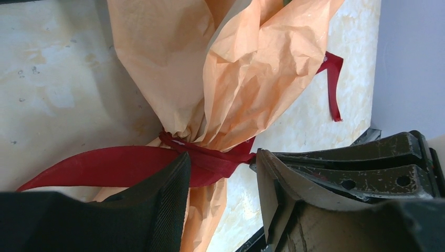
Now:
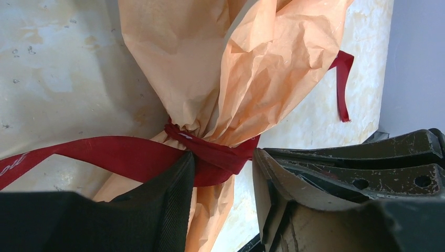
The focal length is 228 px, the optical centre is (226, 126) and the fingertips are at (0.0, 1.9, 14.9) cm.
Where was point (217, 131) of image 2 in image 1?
[207, 136]
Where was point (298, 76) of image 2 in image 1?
[286, 83]
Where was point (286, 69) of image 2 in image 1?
[275, 76]
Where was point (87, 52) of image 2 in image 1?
[87, 68]
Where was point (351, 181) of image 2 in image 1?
[340, 182]
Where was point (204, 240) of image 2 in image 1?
[198, 242]
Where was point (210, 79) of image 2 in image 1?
[198, 88]
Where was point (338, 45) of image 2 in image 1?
[323, 53]
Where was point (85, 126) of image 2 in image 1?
[87, 138]
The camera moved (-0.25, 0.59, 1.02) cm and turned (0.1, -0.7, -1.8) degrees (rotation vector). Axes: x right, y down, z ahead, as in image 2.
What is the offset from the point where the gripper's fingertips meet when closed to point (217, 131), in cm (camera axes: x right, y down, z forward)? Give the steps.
Same point in image 1: (207, 136)
Lens distortion: small
Without the rotation = (207, 136) rotated by (-0.1, 0.7, 1.8) degrees = (209, 136)
Parallax in x = 209 - 217 = -8 px, too small to triangulate
Depth ≈ 14.5 cm
Right of the camera = (x - centre x) * depth / focal length = (217 - 226) * 14.5 / 228 = -0.6 cm
Down from the camera = (y - centre y) * depth / focal length = (131 - 126) * 14.5 / 228 = 0.3 cm
From the fingertips = (right, down, depth) - fingertips = (-0.6, 0.3, 14.5) - (0.0, 1.9, 14.9) = (-0.6, -1.6, -0.4) cm
Between the fingers? maybe
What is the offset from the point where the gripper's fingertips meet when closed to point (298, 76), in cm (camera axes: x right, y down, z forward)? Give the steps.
Same point in image 1: (286, 83)
Lens distortion: small
Without the rotation = (286, 83) rotated by (-0.1, 0.7, 1.8) degrees = (290, 85)
Parallax in y = 85 - 76 = 9 px, too small to triangulate
Depth ≈ 15.0 cm
Right of the camera = (x - centre x) * depth / focal length = (298 - 226) * 15.0 / 228 = 4.7 cm
Down from the camera = (y - centre y) * depth / focal length = (76 - 126) * 15.0 / 228 = -3.3 cm
From the fingertips = (right, down, depth) - fingertips = (4.7, -3.3, 15.0) - (0.0, 1.9, 14.9) = (4.7, -5.2, 0.1) cm
Between the fingers? no
